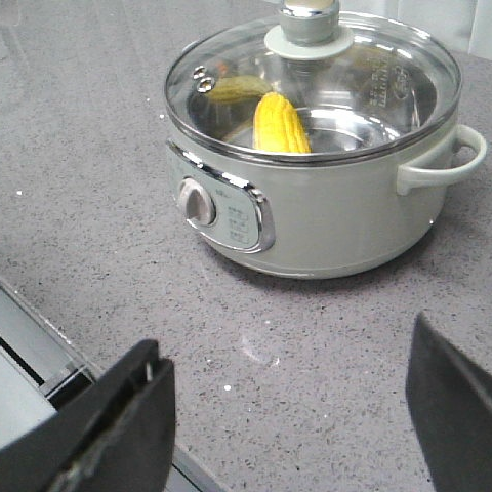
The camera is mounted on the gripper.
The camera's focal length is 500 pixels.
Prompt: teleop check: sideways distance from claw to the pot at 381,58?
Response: right by 91 mm

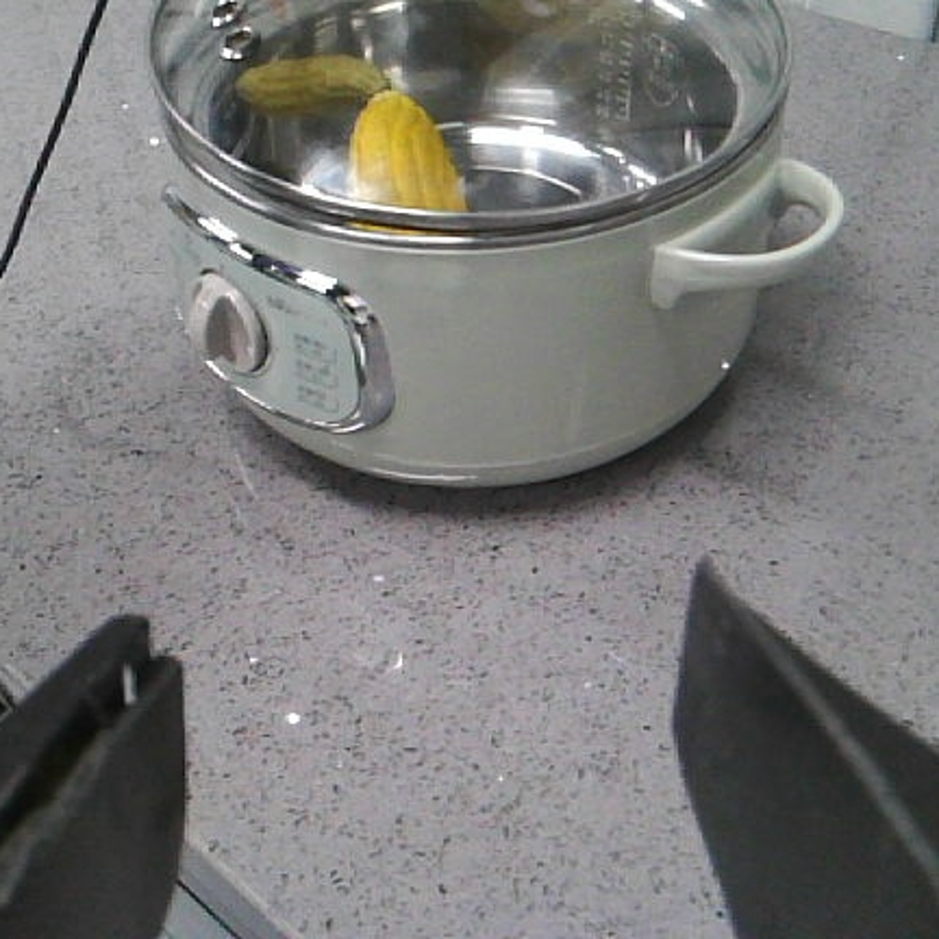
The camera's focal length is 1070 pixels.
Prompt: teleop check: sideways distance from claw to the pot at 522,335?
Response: right by 36 mm

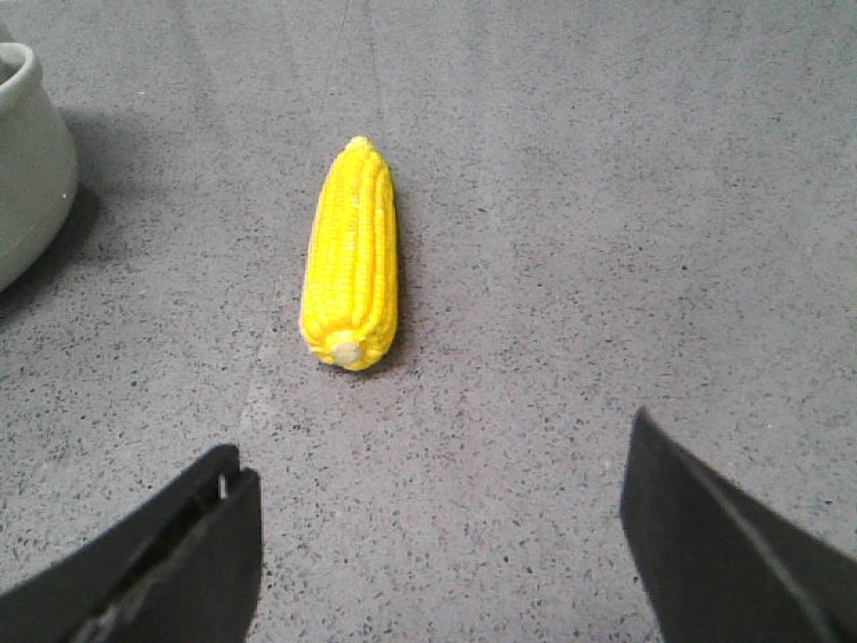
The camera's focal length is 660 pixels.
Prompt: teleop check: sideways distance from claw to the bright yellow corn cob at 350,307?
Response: left by 40 mm

